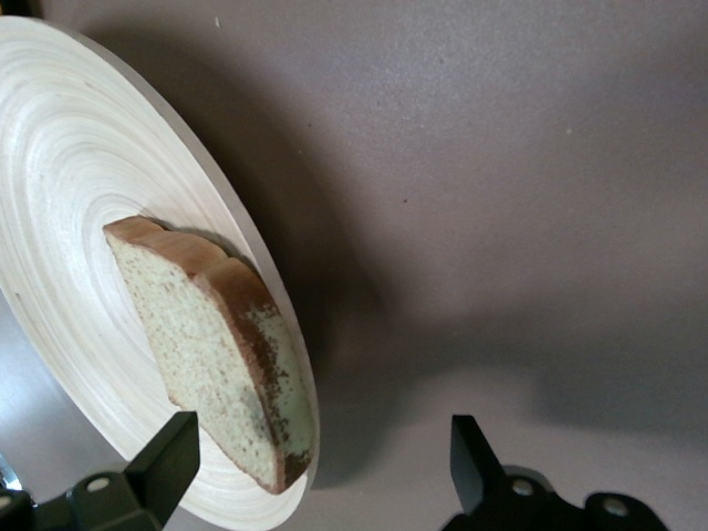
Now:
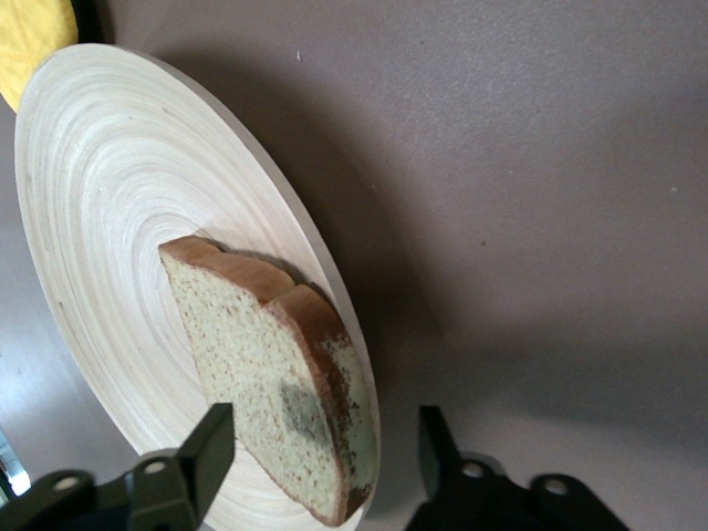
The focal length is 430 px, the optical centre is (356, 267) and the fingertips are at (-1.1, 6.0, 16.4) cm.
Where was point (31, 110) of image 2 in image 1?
out of view
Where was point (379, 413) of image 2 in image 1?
[315, 381]
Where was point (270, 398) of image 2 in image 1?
[210, 372]
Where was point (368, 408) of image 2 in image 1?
[300, 376]
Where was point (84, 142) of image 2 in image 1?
[19, 125]
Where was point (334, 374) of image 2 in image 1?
[260, 343]
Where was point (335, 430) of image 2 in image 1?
[264, 398]
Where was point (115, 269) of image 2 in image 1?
[68, 255]
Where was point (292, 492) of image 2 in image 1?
[241, 464]
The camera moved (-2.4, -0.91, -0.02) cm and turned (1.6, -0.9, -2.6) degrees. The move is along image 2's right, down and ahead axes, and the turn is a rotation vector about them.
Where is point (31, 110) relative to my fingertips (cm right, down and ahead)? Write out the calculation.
Match in image 1: out of view, so can't triangulate
Depth ≈ 23.1 cm
Right of the camera ≈ -17.7 cm
Down from the camera ≈ -8.6 cm
Offset = (right, down, depth) − fingertips = (-17.7, -8.6, 23.1) − (-1.1, 6.0, 16.4) = (-16.6, -14.6, 6.7) cm
Would the fingertips close on that exact spot? no
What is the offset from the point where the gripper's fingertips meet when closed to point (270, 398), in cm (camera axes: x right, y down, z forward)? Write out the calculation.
Match in image 1: (210, 372)
Lens distortion: small
With the camera's turn undone = (210, 372) rotated by (-1.6, 0.9, 2.6) degrees = (212, 378)
Parallax in x = 212 − 270 = -58 px
Pixels from centre = 212 − 356 = -144 px
Depth = (focal length × move right − pixels from centre × move ahead) ÷ parallax = (430 × (-2.4) − (-144) × (-0.02)) ÷ (-58) = (-1032 − 2.88) ÷ (-58) = -1034.88 ÷ (-58) = 17.8 cm
Right of the camera = (x − centre x) × depth ÷ focal length = (270 − 356) × 17.8 ÷ 430 = -3.6 cm
Down from the camera = (y − centre y) × depth ÷ focal length = (398 − 267) × 17.8 ÷ 430 = 5.4 cm
Offset = (right, down, depth) − fingertips = (-3.6, 5.4, 17.8) − (-1.1, 6.0, 16.4) = (-2.5, -0.6, 1.4) cm
Would the fingertips close on that exact spot? maybe
